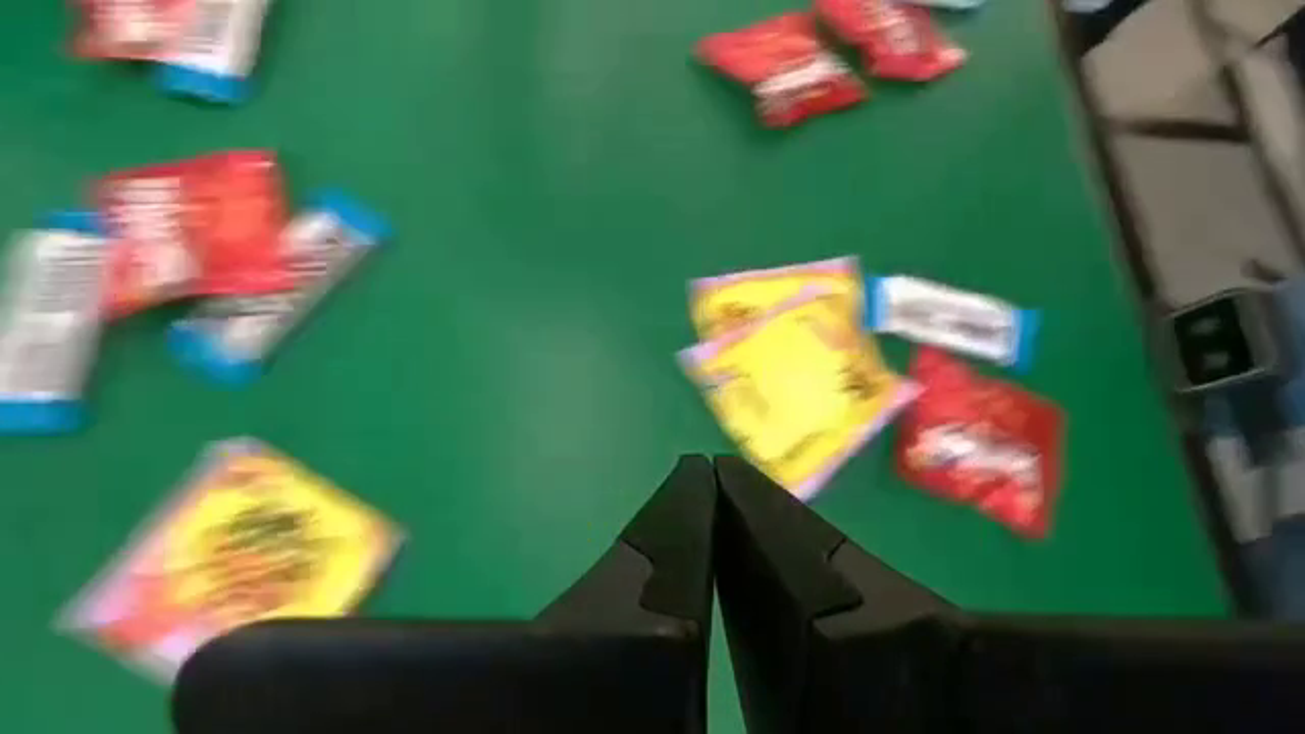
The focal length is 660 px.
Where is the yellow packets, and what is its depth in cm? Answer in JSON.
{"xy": [792, 372], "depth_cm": 30.0}
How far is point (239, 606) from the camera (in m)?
0.238
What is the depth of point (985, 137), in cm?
39.3
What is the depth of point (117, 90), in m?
0.303
